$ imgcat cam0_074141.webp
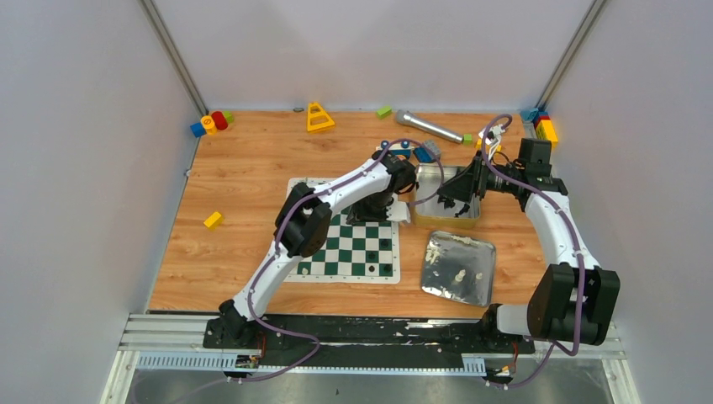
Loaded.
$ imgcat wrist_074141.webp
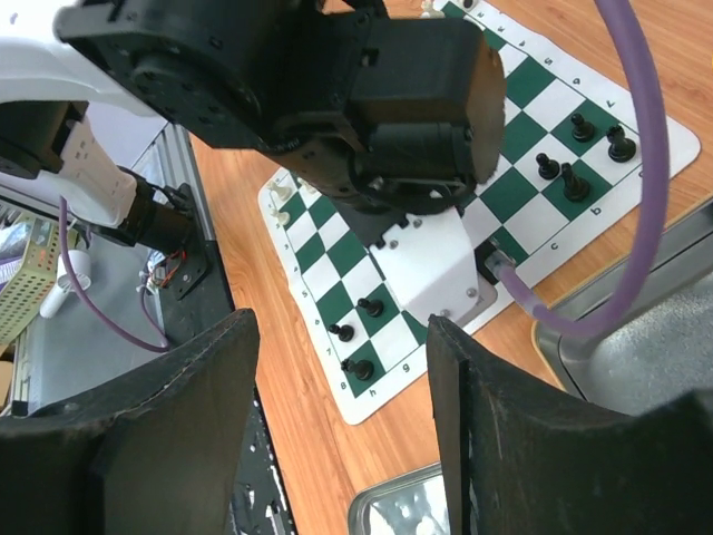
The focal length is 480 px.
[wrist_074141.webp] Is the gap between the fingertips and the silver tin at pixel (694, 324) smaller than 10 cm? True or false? False
